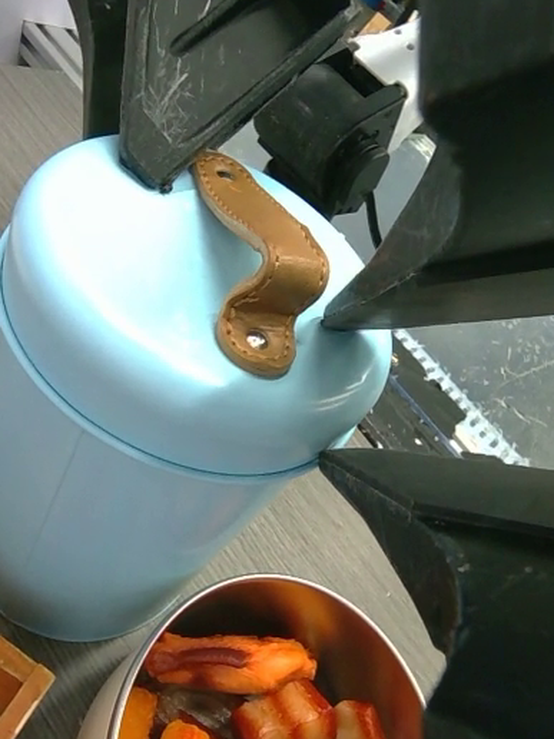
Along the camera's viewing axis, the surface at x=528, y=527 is 7 cm out.
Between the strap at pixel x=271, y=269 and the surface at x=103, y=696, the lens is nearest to the strap at pixel x=271, y=269.
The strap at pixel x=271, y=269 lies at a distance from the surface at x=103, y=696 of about 15 cm.
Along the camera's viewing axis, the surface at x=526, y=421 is 48 cm out.
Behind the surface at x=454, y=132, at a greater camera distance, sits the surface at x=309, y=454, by 10 cm.
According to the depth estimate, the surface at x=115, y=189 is 14 cm from the camera.
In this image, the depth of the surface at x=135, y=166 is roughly 14 cm.
